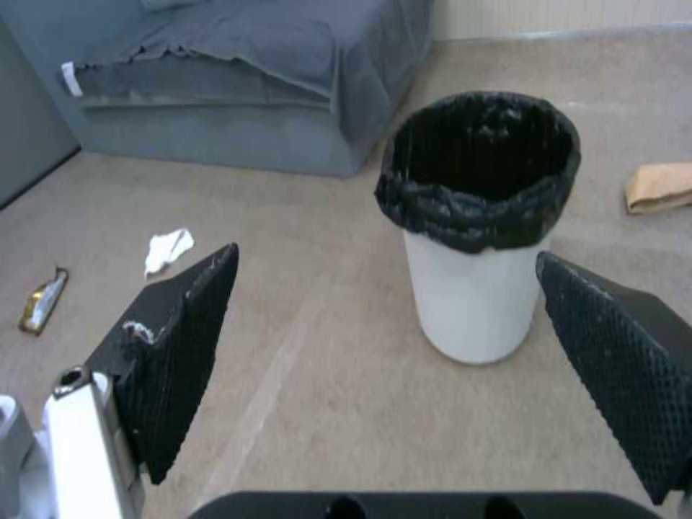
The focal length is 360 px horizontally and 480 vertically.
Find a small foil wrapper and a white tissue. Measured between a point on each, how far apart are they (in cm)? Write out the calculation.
Small foil wrapper: pixel (42, 301), depth ~ 94.4 cm
White tissue: pixel (168, 249), depth ~ 97.5 cm
Gap in the image plane ~ 34.2 cm
Depth gap = 97.5 - 94.4 = 3.1 cm
Total distance = sqrt(gap in the image plane**2 + depth gap**2) = sqrt(34.2**2 + 3.1**2) = 34.3 cm
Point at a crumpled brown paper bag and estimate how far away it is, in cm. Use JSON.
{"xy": [659, 187], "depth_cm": 67.7}
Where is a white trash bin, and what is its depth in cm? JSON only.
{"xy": [472, 306], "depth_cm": 50.9}
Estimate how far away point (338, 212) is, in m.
0.926
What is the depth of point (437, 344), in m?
0.600
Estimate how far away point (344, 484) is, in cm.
52.5
